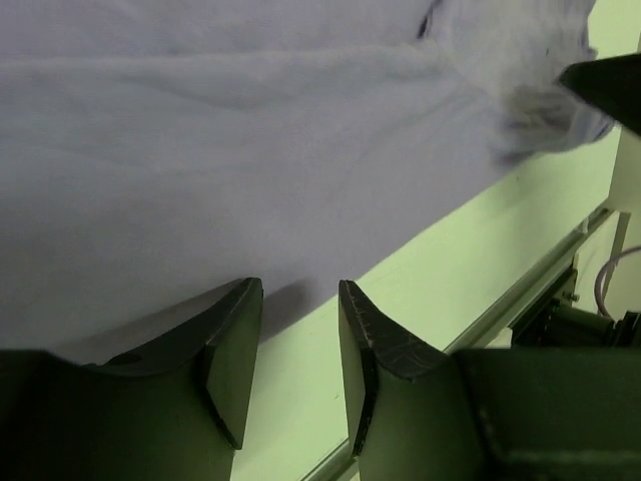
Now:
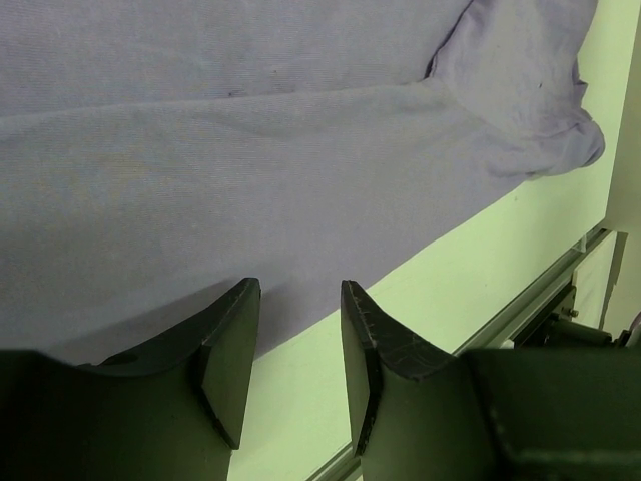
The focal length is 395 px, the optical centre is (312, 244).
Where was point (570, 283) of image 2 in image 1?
[571, 266]
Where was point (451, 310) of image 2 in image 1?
[447, 300]
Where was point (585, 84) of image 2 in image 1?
[595, 52]
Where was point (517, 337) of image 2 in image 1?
[516, 324]
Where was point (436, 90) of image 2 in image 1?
[430, 54]
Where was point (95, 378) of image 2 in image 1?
on the gripper
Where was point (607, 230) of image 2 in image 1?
[609, 210]
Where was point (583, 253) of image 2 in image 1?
[584, 234]
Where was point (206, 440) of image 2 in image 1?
on the gripper
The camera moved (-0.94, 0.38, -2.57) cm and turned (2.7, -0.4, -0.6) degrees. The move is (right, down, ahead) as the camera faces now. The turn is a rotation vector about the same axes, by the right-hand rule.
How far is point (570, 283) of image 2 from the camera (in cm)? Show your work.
In image 1: (571, 266)
Lens distortion: small
Corrected for the turn = (571, 266) rotated by (-2.7, 0.4, 0.6) degrees = (576, 288)
Shift in x = 576 - 570 = 6 px, too small to triangulate
Estimated depth ~ 50.8 cm
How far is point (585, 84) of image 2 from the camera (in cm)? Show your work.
In image 1: (595, 52)
Lens distortion: small
Corrected for the turn = (595, 52) rotated by (-2.7, 0.4, 0.6) degrees = (595, 77)
Shift in x = 595 - 585 = 10 px
Pixels from centre = 595 - 312 = 283 px
Depth = (focal length * move right - pixels from centre * move ahead) / shift = (395 * (-0.94) - 283 * (-2.57)) / 10 = (-371.3 - (-727.31)) / 10 = 356.01 / 10 = 35.6 cm
